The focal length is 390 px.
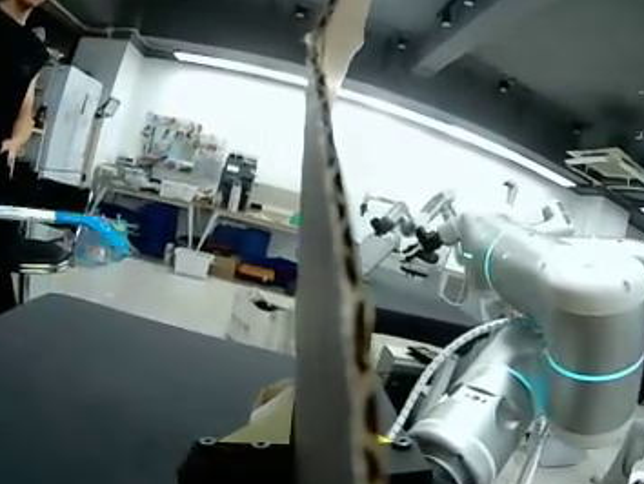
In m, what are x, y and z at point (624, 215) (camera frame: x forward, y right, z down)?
(5.137, 5.259, -0.549)

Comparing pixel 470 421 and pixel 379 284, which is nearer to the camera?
pixel 470 421

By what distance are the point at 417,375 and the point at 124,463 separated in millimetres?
2010

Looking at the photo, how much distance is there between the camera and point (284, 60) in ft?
14.02

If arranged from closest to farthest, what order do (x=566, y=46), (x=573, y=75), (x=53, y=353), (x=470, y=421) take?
(x=470, y=421)
(x=53, y=353)
(x=566, y=46)
(x=573, y=75)

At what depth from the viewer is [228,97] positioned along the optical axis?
4703mm

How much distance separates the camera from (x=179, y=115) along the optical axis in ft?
15.24

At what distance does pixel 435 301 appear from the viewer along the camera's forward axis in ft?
5.75

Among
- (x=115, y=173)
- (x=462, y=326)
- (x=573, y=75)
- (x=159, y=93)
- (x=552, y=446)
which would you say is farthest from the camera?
(x=159, y=93)

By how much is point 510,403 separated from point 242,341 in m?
2.25

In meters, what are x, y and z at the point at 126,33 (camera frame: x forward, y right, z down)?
(3.949, -2.460, -2.728)

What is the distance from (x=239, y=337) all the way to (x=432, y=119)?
3.87 m

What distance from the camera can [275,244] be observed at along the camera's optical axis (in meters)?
4.58

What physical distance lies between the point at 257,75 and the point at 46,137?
2779 millimetres

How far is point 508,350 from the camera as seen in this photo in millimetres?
367

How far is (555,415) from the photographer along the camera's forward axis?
0.961ft

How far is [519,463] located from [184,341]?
2.07 metres

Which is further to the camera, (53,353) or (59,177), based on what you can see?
(59,177)

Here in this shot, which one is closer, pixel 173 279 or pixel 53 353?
pixel 53 353

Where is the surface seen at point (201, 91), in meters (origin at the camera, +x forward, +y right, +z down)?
(4.665, -1.582, -2.018)

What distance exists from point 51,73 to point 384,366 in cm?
415.5

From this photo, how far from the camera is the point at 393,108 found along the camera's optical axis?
478.0cm

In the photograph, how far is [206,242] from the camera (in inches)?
172.35
